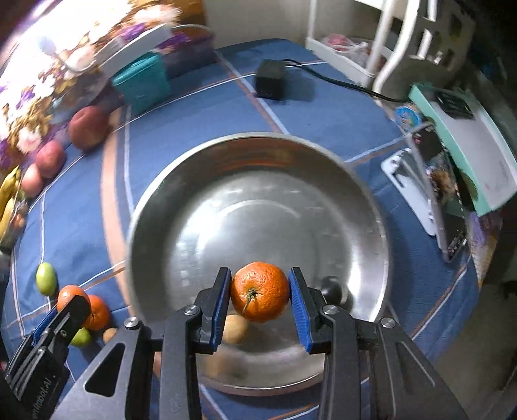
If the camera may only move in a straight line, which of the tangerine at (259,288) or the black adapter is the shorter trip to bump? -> the tangerine
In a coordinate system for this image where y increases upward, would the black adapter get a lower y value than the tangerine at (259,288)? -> no
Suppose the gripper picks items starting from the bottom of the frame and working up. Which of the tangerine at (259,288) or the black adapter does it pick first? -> the tangerine
